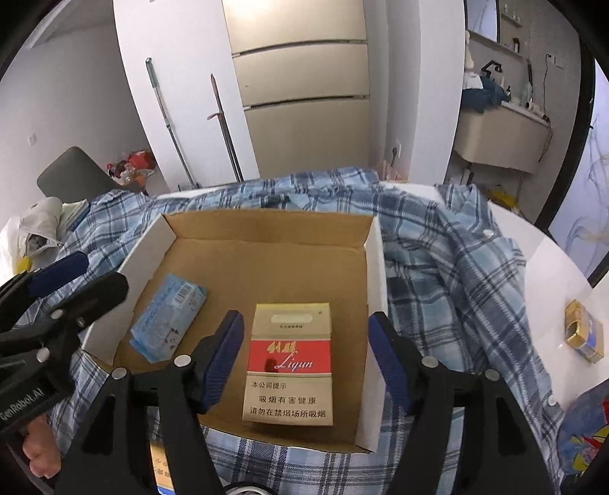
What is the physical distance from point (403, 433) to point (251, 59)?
1.058 m

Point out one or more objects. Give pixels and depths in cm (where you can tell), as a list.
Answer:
- blue tissue pack [168,320]: 16.5 cm
- open cardboard box [375,267]: 17.5 cm
- plaid cloth [457,267]: 16.6 cm
- colourful bag [582,438]
- white table [552,248]
- grey chair [72,179]

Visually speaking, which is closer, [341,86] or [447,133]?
[341,86]

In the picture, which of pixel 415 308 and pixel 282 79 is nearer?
pixel 415 308

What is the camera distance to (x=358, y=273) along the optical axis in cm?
20.8

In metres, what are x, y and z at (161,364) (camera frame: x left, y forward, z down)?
(0.122, 0.158, 0.095)

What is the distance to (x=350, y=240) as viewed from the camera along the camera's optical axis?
8.75 inches

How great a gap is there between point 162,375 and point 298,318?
0.105 meters

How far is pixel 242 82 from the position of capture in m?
0.724

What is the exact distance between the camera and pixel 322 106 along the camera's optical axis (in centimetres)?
80.8

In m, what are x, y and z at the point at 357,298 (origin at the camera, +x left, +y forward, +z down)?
(-0.046, 0.192, 0.037)

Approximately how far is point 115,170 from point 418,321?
321.2cm

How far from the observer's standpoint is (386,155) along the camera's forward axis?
56.30 inches

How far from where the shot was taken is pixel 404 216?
0.226 m

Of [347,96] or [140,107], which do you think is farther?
[140,107]

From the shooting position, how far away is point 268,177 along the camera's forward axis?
108.1cm

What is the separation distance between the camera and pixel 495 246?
0.163 meters

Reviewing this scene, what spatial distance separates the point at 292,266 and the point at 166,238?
0.160 meters
